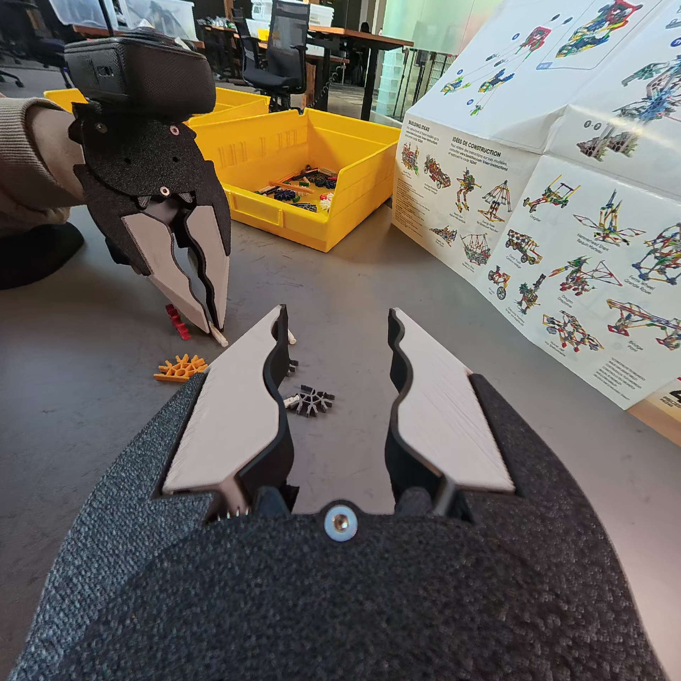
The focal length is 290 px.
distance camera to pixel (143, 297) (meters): 0.281
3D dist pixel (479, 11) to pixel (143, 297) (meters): 5.232
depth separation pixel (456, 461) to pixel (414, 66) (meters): 4.204
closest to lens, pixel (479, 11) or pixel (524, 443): pixel (524, 443)
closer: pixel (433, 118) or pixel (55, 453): pixel (55, 453)
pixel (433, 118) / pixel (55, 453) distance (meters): 0.457
